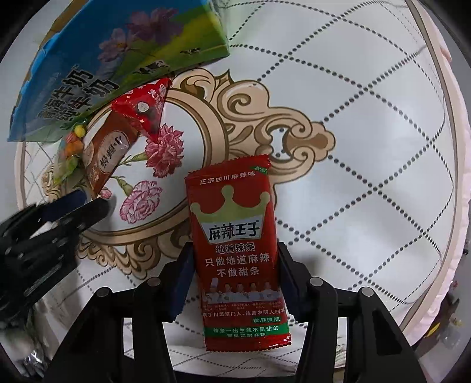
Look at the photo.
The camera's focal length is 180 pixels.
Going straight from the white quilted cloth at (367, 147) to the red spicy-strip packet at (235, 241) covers 10.4 cm.
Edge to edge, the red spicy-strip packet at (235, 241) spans 4.5 cm.
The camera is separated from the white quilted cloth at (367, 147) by 9.4 cm.
